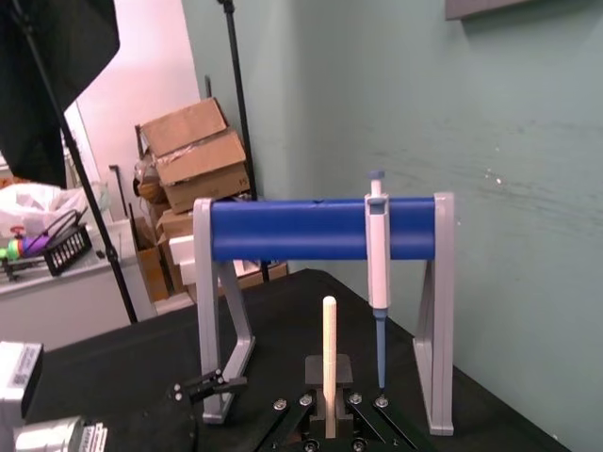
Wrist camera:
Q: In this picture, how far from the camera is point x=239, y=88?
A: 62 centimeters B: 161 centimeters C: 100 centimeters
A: C
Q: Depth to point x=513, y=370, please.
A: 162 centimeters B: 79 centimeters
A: B
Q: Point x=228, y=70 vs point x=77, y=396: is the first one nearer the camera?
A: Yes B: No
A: B
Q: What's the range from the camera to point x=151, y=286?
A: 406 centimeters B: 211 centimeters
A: B
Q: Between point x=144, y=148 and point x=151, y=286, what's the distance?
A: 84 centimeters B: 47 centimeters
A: A
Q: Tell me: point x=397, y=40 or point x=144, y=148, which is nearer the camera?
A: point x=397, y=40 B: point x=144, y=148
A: A
